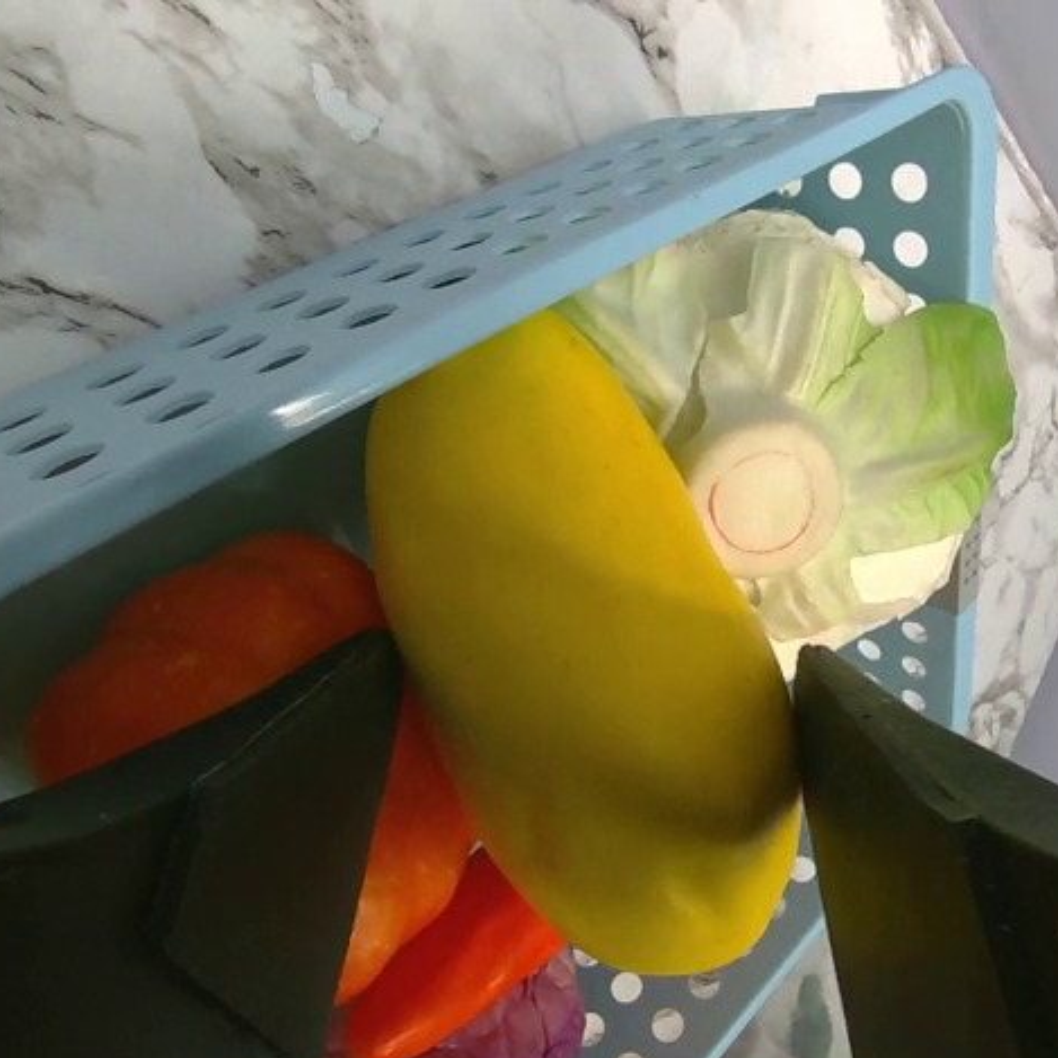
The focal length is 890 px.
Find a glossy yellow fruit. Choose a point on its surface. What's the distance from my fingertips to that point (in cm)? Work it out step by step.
Where the fingertips would meet: pixel (588, 663), depth ≈ 14.9 cm
Glossy yellow fruit: pixel (592, 664), depth ≈ 12.0 cm
Forward = object depth - fingertip depth = 12.0 - 14.9 = -2.9 cm
Right of the fingertips ≈ 0.2 cm
Down from the fingertips ≈ -0.4 cm
Straight-line distance = √(forward² + right² + down²) = √((-2.9)² + 0.2² + (-0.4)²) = 2.9 cm
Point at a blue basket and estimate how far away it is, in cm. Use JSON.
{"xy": [46, 501], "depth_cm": 8.6}
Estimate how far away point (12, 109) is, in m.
0.14
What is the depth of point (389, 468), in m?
0.13
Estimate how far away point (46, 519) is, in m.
0.08
